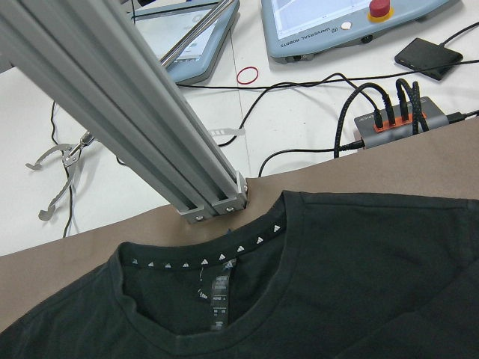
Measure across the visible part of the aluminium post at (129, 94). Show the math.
Real size ≈ 6.5 cm
Edges: (93, 135), (159, 63)
Size in pixels = √((159 - 93)² + (135 - 63)²) = 98 px
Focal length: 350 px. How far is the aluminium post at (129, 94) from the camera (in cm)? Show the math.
Distance from the camera = focal length · real size / size in pixels = 350 · 6.5 / 98 = 23.2 cm
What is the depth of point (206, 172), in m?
0.28
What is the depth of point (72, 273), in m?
0.38
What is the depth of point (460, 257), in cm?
25.0
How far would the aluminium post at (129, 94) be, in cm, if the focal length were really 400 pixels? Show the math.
Distance from the camera = focal length · real size / size in pixels = 400 · 6.5 / 98 = 26.5 cm
